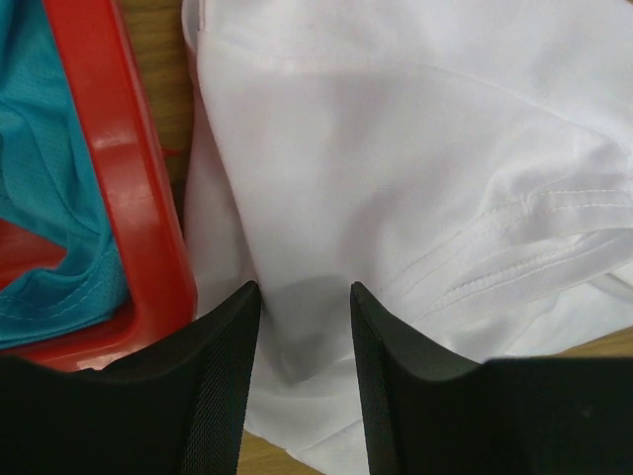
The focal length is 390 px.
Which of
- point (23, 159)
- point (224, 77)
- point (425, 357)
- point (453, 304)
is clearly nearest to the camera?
point (425, 357)

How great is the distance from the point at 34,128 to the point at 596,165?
209 mm

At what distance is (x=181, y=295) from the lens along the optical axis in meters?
0.100

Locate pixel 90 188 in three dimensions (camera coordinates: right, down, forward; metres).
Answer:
(-0.073, -0.017, 0.122)

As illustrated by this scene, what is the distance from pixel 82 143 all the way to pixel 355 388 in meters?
0.137

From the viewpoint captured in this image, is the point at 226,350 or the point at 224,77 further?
the point at 224,77

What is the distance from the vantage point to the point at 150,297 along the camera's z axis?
97 millimetres

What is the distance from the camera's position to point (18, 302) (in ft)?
0.357

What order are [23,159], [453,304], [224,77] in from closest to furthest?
1. [23,159]
2. [224,77]
3. [453,304]

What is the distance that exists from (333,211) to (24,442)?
0.125 m

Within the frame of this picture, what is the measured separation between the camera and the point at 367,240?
15.3cm

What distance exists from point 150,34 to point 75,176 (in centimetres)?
7.1

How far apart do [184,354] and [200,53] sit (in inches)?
4.31

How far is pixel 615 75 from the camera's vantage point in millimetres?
160

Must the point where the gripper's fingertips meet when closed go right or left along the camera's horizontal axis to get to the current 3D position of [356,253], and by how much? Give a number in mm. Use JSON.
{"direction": "right", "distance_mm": 21}

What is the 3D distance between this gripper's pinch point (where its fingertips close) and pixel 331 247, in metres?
0.021

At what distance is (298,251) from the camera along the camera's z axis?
0.152m

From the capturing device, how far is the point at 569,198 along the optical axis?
0.154 metres

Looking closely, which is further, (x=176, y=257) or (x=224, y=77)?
(x=224, y=77)

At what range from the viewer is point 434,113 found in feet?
0.497

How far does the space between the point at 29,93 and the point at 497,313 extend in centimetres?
19.0

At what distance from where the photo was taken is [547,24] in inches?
6.08

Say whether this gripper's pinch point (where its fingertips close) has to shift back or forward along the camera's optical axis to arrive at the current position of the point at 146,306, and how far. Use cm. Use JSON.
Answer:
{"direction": "back", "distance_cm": 5.2}

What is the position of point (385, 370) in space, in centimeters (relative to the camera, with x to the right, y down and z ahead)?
(1.2, 2.3, 6.9)

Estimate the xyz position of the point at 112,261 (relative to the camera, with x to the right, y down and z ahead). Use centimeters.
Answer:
(-5.9, 0.6, 11.1)

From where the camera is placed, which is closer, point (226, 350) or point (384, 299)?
point (226, 350)

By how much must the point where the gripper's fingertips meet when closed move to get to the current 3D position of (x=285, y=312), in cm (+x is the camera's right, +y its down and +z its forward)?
(-0.7, 0.9, 0.5)
